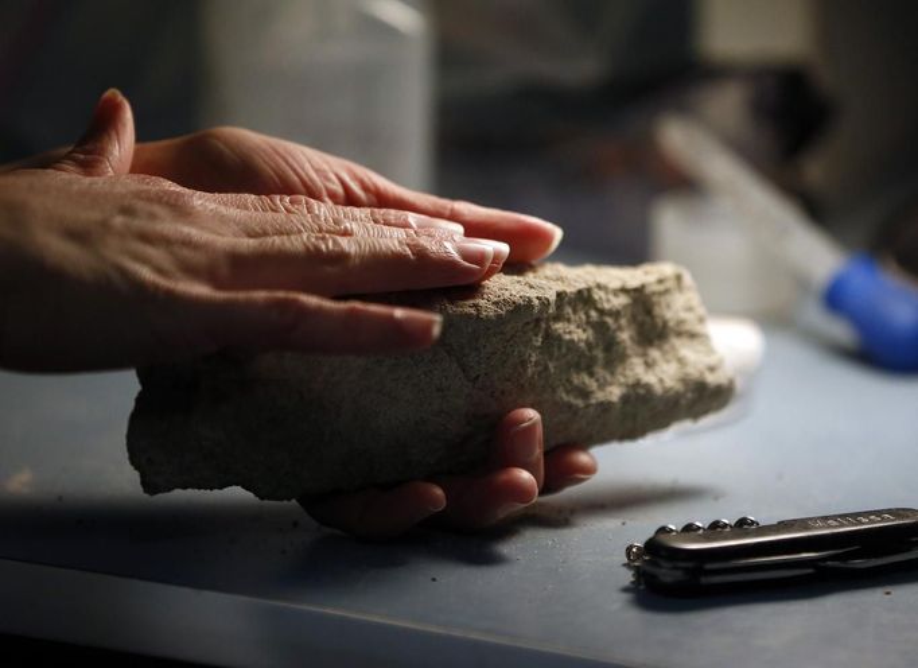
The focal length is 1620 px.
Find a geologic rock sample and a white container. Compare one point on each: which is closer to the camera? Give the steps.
Geologic rock sample: at (439, 389), depth ≈ 44.0 cm
White container: at (720, 257), depth ≈ 74.0 cm
Comparison: 44.0 < 74.0
Closer: geologic rock sample
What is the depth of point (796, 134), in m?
0.86
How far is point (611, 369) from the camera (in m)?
0.48
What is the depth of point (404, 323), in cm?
39.8
